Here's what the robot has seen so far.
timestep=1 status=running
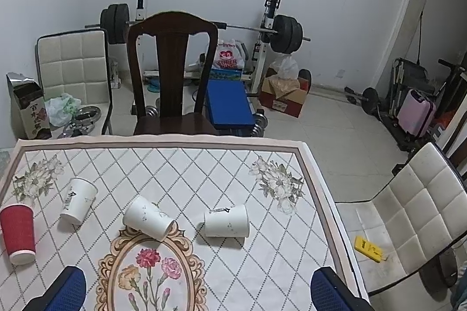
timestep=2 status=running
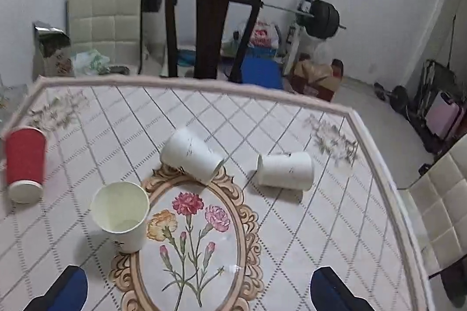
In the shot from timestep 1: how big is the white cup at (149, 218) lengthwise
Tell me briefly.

Somewhere around 97 mm.

